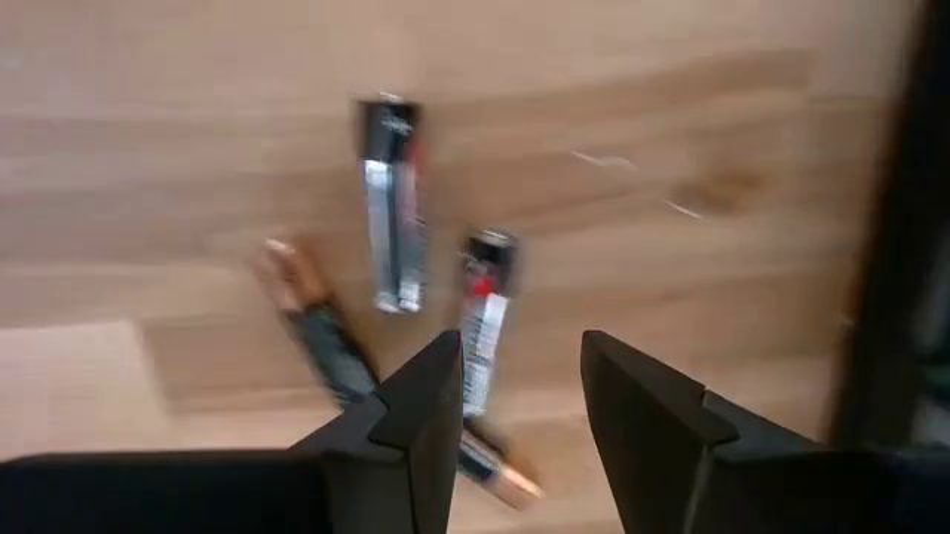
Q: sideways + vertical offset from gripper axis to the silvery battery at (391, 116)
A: Left: 3.3 centimeters; up: 4.9 centimeters.
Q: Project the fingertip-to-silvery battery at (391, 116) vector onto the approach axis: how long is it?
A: 2.4 centimeters.
